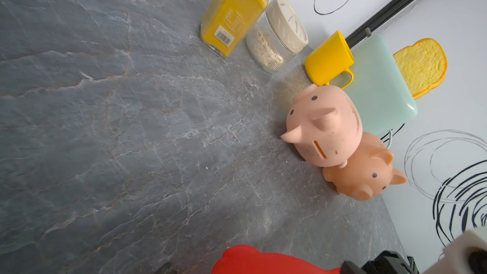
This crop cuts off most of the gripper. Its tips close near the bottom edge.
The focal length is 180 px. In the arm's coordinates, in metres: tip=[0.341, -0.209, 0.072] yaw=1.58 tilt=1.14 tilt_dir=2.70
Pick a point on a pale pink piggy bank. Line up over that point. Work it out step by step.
Pale pink piggy bank: at (322, 124)
Spot straight below the gripper: (195, 265)
Error right in the image ≈ 0.113 m
Error up in the image ≈ 0.147 m
Image right, in the arm's axes = (cos(yaw), sin(yaw)) = (cos(1.58), sin(1.58)) = (-0.009, 1.000)
Image up, in the arm's axes = (-sin(yaw), cos(yaw)) = (-1.000, -0.009)
Move = error right · image right + error up · image up = 0.113 · (-0.009, 1.000) + 0.147 · (-1.000, -0.009) = (-0.148, 0.112) m
Target = tip + move = (0.341, -0.209) + (-0.148, 0.112) = (0.193, -0.097) m
Length of the move = √((-0.148)² + 0.112²) = 0.186 m
Already lined up (within 0.02 m)? 0.186 ≥ 0.02, so no
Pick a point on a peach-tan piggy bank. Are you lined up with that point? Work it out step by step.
Peach-tan piggy bank: at (362, 174)
Spot straight below the gripper: (195, 265)
Error right in the image ≈ 0.230 m
Error up in the image ≈ 0.118 m
Image right, in the arm's axes = (cos(yaw), sin(yaw)) = (cos(1.58), sin(1.58)) = (-0.009, 1.000)
Image up, in the arm's axes = (-sin(yaw), cos(yaw)) = (-1.000, -0.009)
Move = error right · image right + error up · image up = 0.230 · (-0.009, 1.000) + 0.118 · (-1.000, -0.009) = (-0.120, 0.229) m
Target = tip + move = (0.341, -0.209) + (-0.120, 0.229) = (0.221, 0.020) m
Length of the move = √((-0.120)² + 0.229²) = 0.259 m
Lined up (within 0.02 m)? 0.259 ≥ 0.02, so no
